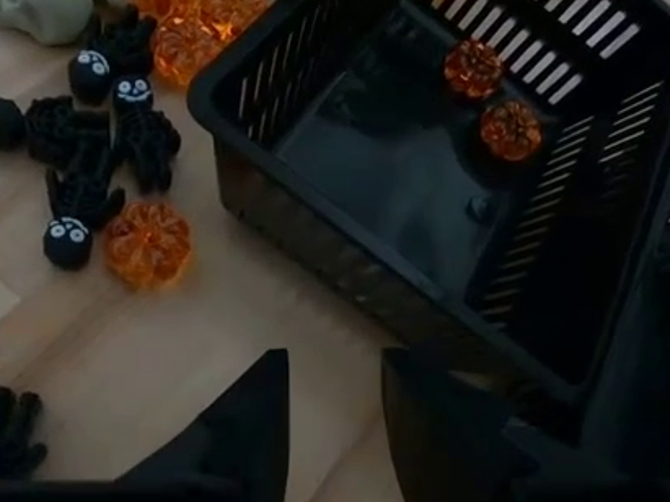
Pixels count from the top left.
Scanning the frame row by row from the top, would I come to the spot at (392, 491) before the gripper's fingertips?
No.
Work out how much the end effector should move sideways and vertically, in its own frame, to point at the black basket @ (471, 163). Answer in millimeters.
Move the gripper 57 millimeters to the right and 28 millimeters up.
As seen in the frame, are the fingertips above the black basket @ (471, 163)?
No.
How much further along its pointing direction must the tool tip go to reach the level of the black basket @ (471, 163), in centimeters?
Looks like 10.9 centimeters.
